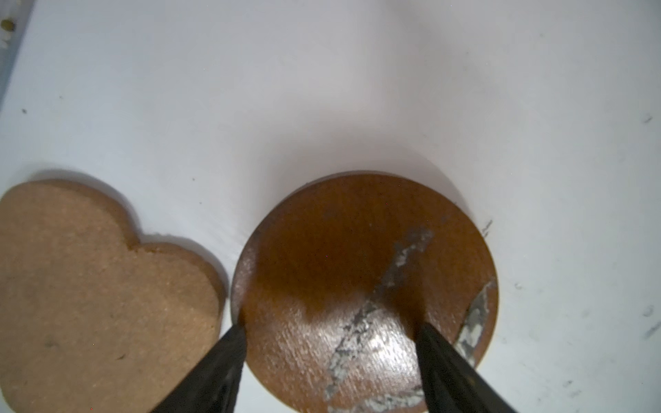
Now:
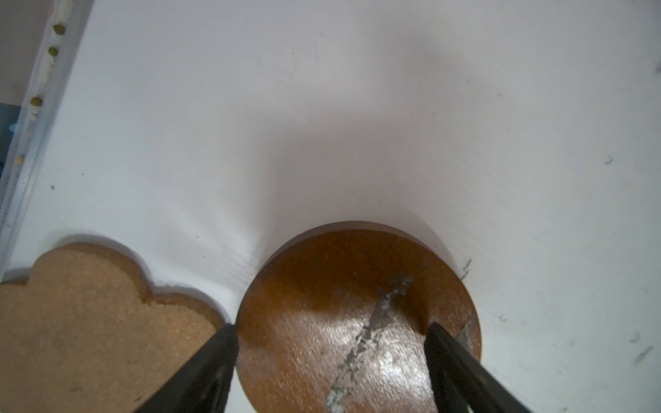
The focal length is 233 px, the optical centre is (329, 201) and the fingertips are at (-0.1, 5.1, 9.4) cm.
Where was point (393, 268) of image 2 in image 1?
[412, 221]
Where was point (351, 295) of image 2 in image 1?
[364, 249]
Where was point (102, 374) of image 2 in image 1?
[81, 329]
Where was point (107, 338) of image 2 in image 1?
[88, 288]
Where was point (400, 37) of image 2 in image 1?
out of view
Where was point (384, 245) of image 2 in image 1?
[404, 194]
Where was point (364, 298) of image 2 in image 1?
[378, 253]
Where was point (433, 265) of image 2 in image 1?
[455, 220]
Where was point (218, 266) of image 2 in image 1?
[215, 215]
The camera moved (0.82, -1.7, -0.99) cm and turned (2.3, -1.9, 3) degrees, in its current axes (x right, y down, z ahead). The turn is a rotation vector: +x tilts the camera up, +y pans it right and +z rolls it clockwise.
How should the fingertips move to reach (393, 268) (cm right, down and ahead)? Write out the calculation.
Match in image 1: (412, 221)
Lens distortion: small
Without the rotation = (412, 221) rotated by (-2.3, 1.9, -3) degrees = (422, 226)
Parallax in y = 226 - 268 = -42 px
Pixels from centre = 226 - 201 = 25 px
Depth = (focal length * move down - pixels from centre * move ahead) / parallax = (233 * (-1.7) - 25 * (-0.99)) / (-42) = (-396.1 - (-24.75)) / (-42) = -371.35 / (-42) = 8.8 cm
Right of the camera = (x - centre x) * depth / focal length = (393 - 329) * 8.8 / 233 = 2.4 cm
Down from the camera = (y - centre y) * depth / focal length = (268 - 201) * 8.8 / 233 = 2.5 cm
From the fingertips = (right, down, depth) - fingertips = (2.4, 2.5, 8.8) - (-0.1, 5.1, 9.4) = (2.5, -2.6, -0.6) cm
If I closed now, would that point be between the fingertips? no
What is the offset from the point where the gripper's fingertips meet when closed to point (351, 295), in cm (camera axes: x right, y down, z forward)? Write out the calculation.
Match in image 1: (364, 249)
Lens distortion: small, but non-square pixels can throw off triangulation
Depth by eye ~ 9.8 cm
Right of the camera ~ 0.9 cm
Down from the camera ~ 3.7 cm
From the fingertips = (right, down, depth) - fingertips = (0.9, 3.7, 9.8) - (-0.1, 5.1, 9.4) = (1.0, -1.4, 0.4) cm
If I closed now, would that point be between the fingertips? maybe
